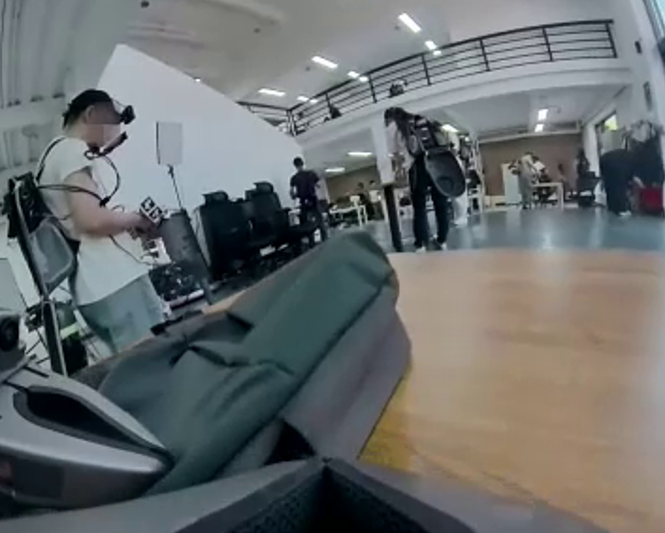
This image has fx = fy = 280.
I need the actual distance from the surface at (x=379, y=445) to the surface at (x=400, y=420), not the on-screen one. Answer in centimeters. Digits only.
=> 3.1
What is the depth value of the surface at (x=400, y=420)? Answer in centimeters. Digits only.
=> 20.7
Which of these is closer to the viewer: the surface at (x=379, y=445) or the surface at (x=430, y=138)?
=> surface at (x=379, y=445)
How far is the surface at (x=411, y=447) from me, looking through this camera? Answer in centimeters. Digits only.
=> 17.7
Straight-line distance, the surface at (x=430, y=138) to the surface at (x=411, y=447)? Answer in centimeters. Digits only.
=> 274.4
